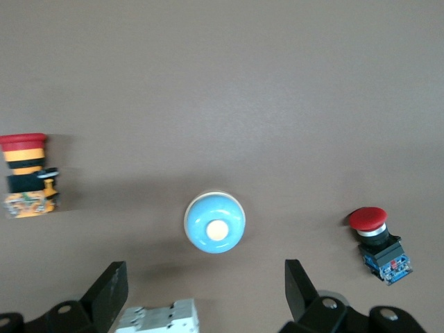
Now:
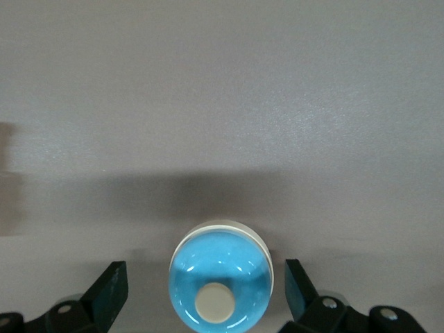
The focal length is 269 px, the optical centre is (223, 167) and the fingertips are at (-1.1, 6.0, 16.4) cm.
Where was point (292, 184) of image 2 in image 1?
[253, 167]
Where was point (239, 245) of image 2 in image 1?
[226, 202]
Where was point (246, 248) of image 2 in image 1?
[230, 202]
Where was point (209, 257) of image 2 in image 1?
[210, 210]
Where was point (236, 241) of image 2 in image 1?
[224, 199]
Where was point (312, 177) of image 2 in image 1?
[264, 162]
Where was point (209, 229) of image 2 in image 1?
[206, 195]
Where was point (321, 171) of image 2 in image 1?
[268, 159]
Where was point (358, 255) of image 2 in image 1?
[290, 205]
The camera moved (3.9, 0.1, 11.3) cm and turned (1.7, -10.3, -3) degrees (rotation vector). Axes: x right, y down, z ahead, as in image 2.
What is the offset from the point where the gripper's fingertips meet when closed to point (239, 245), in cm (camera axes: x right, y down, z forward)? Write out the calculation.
Match in image 1: (226, 202)
Lens distortion: small
Without the rotation = (226, 202) rotated by (-1.7, 10.3, 3) degrees = (273, 212)
Parallax in x = 273 - 239 = 34 px
Pixels from centre = 273 - 223 = 50 px
Depth = (focal length × move right - pixels from centre × move ahead) / parallax = (269 × 3.9 - 50 × 11.3) / 34 = (1049.1 - 565) / 34 = 484.1 / 34 = 14.2 cm
Right of the camera = (x - centre x) × depth / focal length = (239 - 223) × 14.2 / 269 = 0.8 cm
Down from the camera = (y - centre y) × depth / focal length = (245 - 167) × 14.2 / 269 = 4.1 cm
From the fingertips = (right, down, depth) - fingertips = (0.8, 4.1, 14.2) - (-1.1, 6.0, 16.4) = (1.9, -1.9, -2.2) cm
Would the fingertips close on that exact spot? no
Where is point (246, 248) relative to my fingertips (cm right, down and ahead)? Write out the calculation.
Match in image 1: (230, 202)
Lens distortion: small
Without the rotation = (230, 202) rotated by (-1.7, 10.3, 3) degrees = (277, 213)
Parallax in y = 213 - 248 = -35 px
Pixels from centre = 213 - 167 = 46 px
Depth = (focal length × move down - pixels from centre × move ahead) / parallax = (269 × 0.1 - 46 × 11.3) / (-35) = (26.9 - 519.8) / (-35) = -492.9 / (-35) = 14.1 cm
Right of the camera = (x - centre x) × depth / focal length = (246 - 223) × 14.1 / 269 = 1.2 cm
Down from the camera = (y - centre y) × depth / focal length = (248 - 167) × 14.1 / 269 = 4.2 cm
From the fingertips = (right, down, depth) - fingertips = (1.2, 4.2, 14.1) - (-1.1, 6.0, 16.4) = (2.3, -1.8, -2.3) cm
Would the fingertips close on that exact spot? no
